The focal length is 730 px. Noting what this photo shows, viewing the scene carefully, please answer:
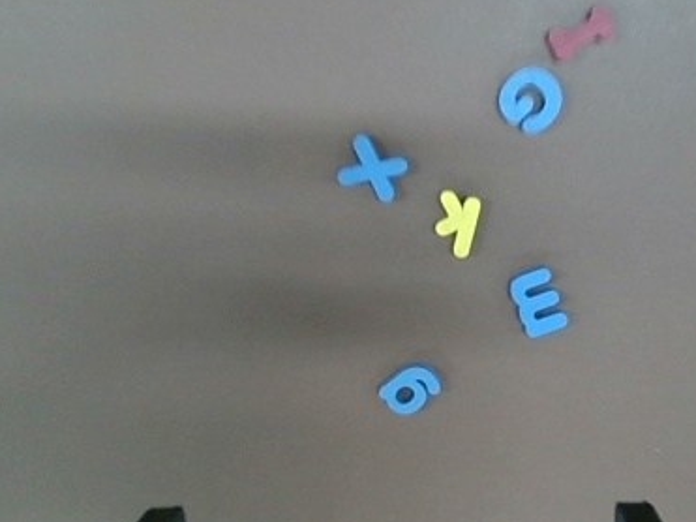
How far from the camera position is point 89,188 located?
45.1 centimetres

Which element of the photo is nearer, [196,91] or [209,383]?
[196,91]

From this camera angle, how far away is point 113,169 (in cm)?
44.5

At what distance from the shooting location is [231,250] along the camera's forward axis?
1.460ft

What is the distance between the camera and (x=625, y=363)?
0.420m

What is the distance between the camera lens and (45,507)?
51.4cm

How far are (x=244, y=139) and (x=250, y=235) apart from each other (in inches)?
2.21

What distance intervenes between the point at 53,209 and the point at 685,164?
1.214 ft

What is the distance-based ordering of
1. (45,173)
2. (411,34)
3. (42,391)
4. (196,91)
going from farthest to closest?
(42,391), (45,173), (196,91), (411,34)

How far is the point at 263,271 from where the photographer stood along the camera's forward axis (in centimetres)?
44.5

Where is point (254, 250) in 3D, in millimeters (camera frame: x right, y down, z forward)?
(-54, -6, 443)

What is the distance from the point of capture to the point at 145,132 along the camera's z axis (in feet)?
1.430

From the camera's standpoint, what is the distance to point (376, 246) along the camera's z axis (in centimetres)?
43.0

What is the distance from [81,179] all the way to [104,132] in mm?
32

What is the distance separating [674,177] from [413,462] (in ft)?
0.776

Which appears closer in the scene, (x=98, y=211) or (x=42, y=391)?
(x=98, y=211)

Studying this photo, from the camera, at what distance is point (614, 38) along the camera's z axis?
1.232 ft

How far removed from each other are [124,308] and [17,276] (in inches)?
2.68

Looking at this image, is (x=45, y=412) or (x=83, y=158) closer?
(x=83, y=158)

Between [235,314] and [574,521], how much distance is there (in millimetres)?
251

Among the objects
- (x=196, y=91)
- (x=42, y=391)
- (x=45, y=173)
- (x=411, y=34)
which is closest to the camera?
(x=411, y=34)

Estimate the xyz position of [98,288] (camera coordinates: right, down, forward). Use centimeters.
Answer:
(-15.0, 1.6, 46.6)

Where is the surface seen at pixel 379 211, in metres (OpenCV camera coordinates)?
(0.019, -0.029, 0.424)
